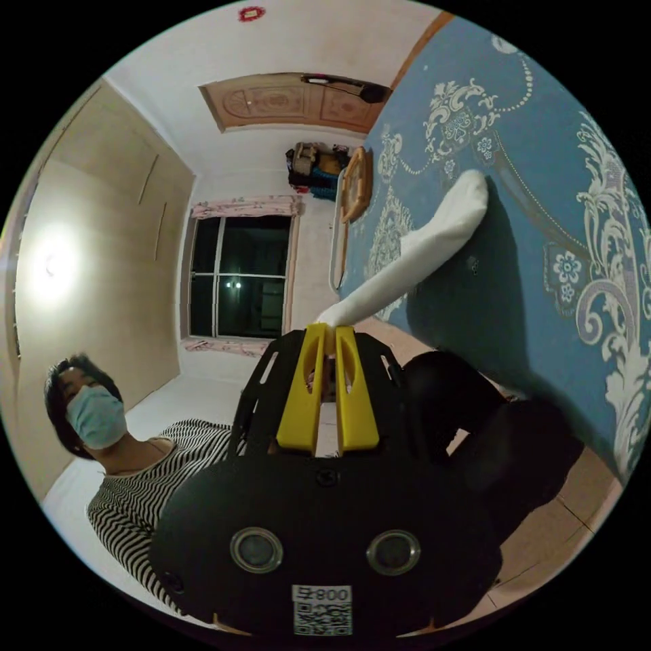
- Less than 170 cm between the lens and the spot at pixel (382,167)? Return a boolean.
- True
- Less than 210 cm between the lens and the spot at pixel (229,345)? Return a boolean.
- False
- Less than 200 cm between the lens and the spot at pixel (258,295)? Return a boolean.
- False
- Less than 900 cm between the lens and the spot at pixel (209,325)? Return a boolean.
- True
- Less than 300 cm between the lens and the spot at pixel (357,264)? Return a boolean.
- True
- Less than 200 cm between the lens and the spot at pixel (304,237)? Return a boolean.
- False
